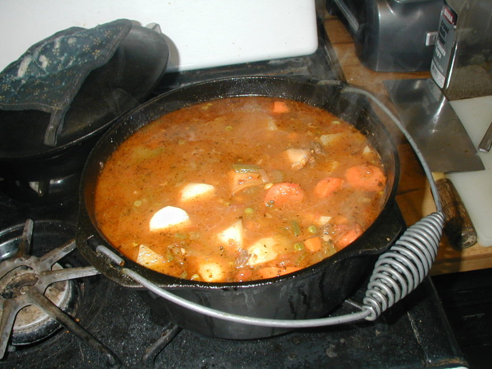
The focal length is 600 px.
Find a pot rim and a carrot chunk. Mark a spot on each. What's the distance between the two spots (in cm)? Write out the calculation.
Pot rim: pixel (176, 282), depth: about 43.7 cm
Carrot chunk: pixel (366, 177), depth: about 55.9 cm
Gap across the image: about 18.0 cm
Depth gap = 55.9 - 43.7 = 12.2 cm
Straight-line distance = sqrt(gap across the image^2 + depth gap^2) = sqrt(18.0^2 + 12.2^2) = 21.7 cm
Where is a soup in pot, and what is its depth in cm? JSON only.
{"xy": [239, 189], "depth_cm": 56.6}
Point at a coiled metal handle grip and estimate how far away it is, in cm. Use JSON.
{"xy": [403, 264], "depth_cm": 44.8}
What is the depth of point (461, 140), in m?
0.715
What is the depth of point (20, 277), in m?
0.598
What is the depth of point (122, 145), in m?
0.615
